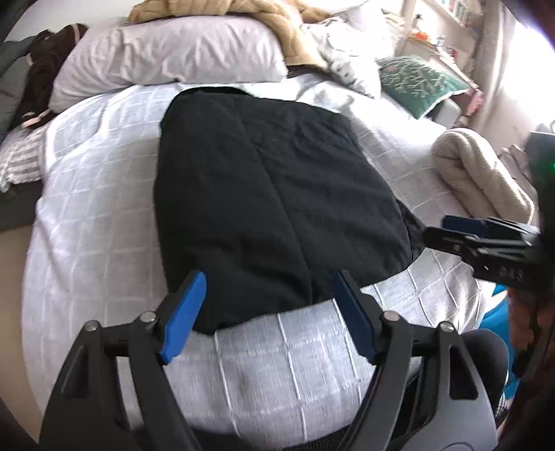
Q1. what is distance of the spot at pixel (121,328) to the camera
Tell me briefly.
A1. 61 mm from the camera.

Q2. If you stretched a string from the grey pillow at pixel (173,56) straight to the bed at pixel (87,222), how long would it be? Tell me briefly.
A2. Approximately 467 mm.

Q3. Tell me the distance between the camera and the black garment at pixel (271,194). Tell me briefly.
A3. Maybe 191 mm.

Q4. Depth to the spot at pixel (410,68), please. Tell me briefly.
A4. It's roughly 586 mm from the lens.

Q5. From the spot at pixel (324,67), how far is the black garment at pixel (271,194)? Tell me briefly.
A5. It comes to 593 mm.

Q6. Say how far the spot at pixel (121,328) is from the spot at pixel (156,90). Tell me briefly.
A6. The distance is about 599 mm.

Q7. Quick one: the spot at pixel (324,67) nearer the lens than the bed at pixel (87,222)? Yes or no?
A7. No

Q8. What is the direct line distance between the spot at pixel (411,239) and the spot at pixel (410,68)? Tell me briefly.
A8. ~886 mm

